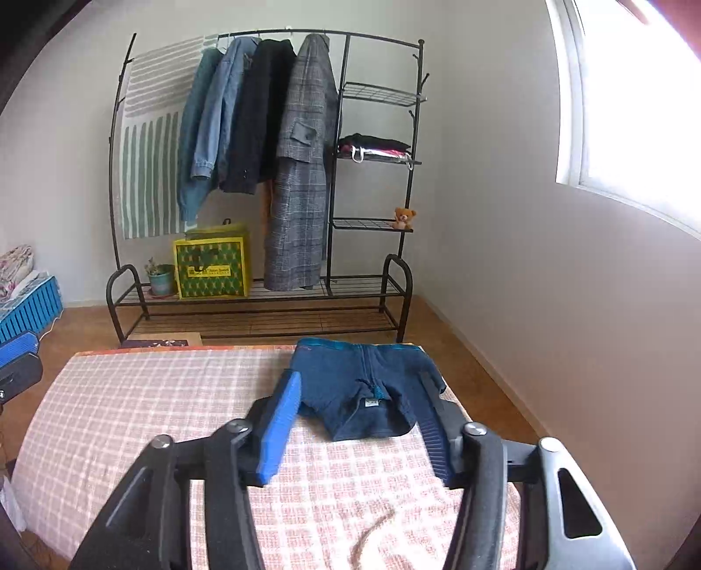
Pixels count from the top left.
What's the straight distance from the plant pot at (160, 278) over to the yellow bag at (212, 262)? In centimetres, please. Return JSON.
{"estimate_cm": 31.4}
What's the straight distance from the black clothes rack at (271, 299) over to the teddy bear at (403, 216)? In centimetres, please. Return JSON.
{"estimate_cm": 68.8}
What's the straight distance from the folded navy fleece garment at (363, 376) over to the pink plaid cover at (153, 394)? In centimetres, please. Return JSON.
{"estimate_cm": 49.3}
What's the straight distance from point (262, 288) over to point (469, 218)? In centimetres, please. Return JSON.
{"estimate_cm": 111.2}
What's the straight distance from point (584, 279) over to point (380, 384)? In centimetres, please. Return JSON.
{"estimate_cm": 76.0}
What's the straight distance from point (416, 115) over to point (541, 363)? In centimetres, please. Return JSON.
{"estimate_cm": 117.2}
